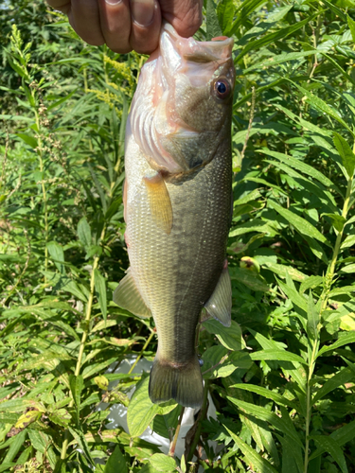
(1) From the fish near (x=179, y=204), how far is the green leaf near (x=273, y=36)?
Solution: 0.233 m.
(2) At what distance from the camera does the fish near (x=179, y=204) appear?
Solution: 0.407 m.
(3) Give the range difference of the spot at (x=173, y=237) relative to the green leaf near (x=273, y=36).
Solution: -0.113 m.
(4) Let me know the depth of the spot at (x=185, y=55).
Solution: 0.403 m.
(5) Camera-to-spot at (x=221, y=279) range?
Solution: 0.429 m.
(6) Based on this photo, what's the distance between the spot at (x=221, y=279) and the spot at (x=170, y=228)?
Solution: 0.061 m.
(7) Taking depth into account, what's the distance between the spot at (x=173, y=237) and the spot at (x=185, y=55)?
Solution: 0.141 m.
